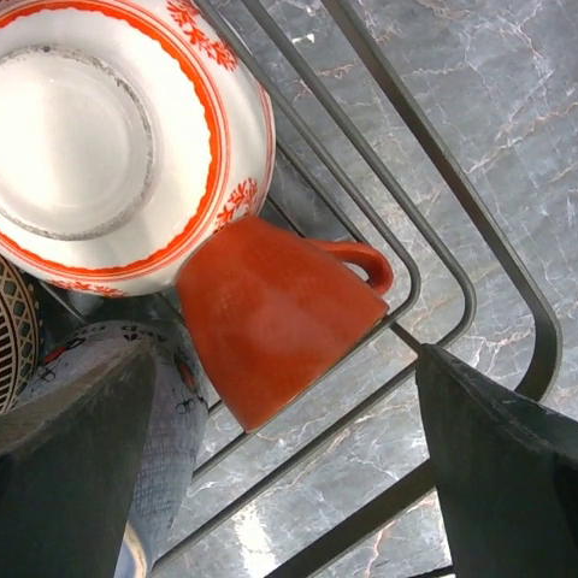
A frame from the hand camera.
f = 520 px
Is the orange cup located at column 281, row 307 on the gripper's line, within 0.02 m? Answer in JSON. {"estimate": true}
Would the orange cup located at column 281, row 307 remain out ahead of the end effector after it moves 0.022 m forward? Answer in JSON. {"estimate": false}
